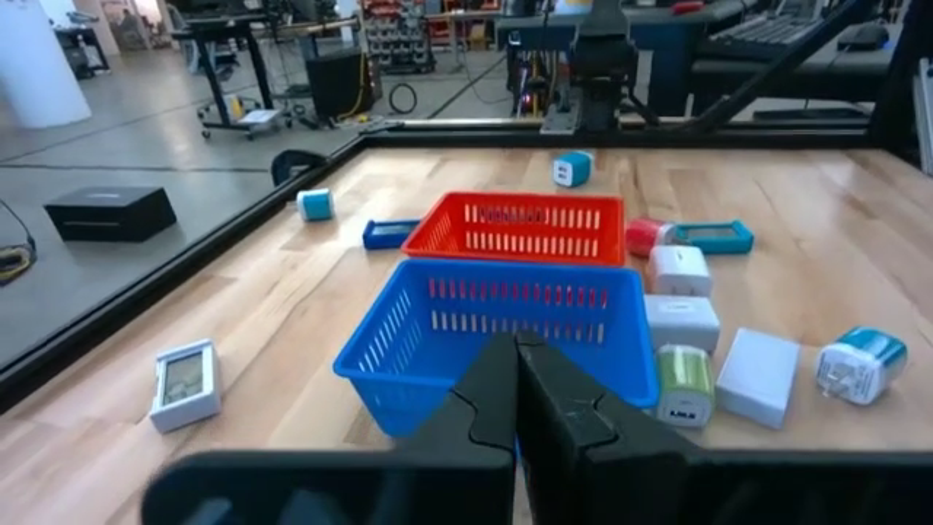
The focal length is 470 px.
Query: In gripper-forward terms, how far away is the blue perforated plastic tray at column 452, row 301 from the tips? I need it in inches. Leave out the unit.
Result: 7.8
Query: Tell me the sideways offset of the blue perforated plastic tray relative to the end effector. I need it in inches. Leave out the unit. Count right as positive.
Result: -0.9
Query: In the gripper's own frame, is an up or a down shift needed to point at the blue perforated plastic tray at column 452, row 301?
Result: down
